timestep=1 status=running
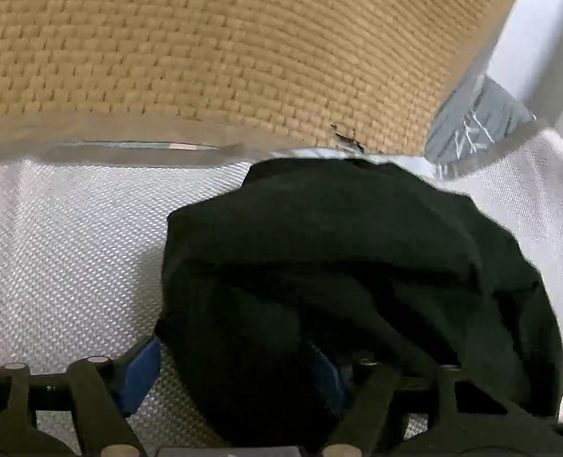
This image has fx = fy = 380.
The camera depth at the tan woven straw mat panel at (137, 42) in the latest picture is 29.0 centimeters.
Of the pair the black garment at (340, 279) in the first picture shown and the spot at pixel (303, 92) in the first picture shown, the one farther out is the spot at pixel (303, 92) in the first picture shown.
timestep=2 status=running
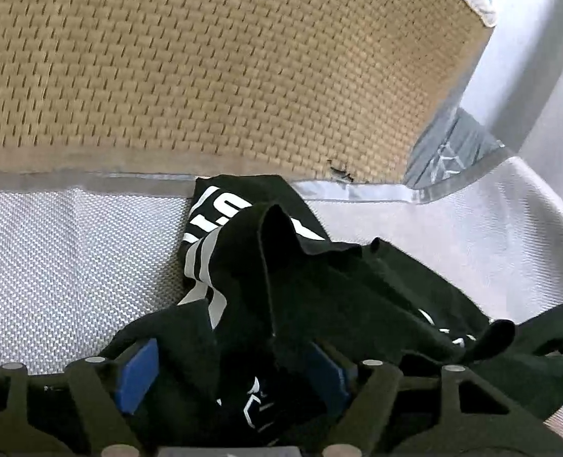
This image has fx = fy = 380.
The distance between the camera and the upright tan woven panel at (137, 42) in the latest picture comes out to 32.5 centimeters.
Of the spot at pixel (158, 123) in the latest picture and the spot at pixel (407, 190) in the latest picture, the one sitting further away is the spot at pixel (407, 190) in the latest picture.
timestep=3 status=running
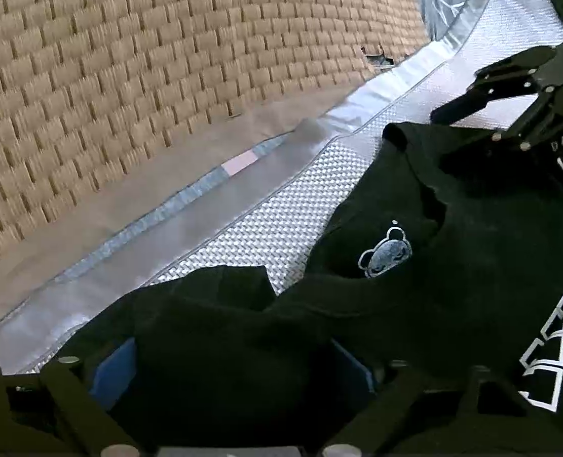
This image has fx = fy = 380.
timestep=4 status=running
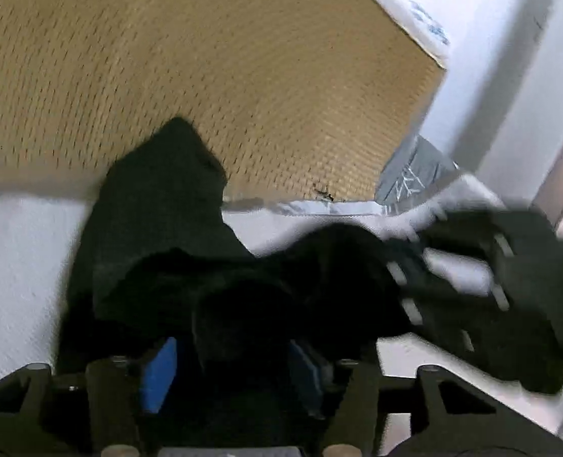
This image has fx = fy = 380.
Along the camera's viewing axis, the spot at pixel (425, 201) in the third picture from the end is 59.1 centimeters out.
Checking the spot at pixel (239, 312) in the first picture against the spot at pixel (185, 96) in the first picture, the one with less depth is the spot at pixel (239, 312) in the first picture.
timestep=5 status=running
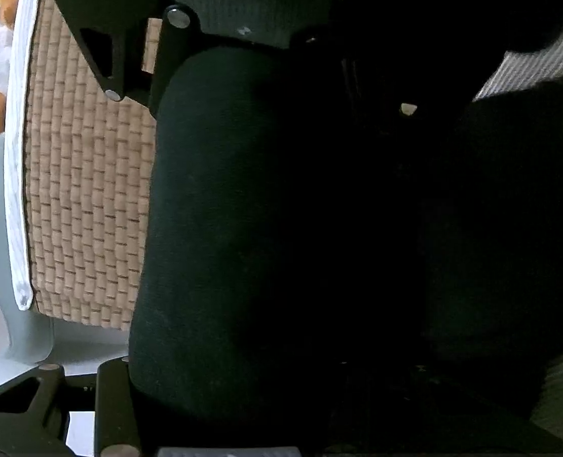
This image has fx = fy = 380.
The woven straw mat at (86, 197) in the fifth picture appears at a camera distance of 32.7 centimeters.
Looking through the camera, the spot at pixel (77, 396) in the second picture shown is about 7.1 centimeters away.
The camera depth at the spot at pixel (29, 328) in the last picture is 39.7 centimeters.
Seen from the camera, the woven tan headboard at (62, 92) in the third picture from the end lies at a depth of 15.8 centimeters.
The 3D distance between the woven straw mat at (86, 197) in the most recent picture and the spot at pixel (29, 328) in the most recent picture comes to 21.9 centimeters.
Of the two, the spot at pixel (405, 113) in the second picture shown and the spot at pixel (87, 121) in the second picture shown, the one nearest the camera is the spot at pixel (87, 121) in the second picture shown.
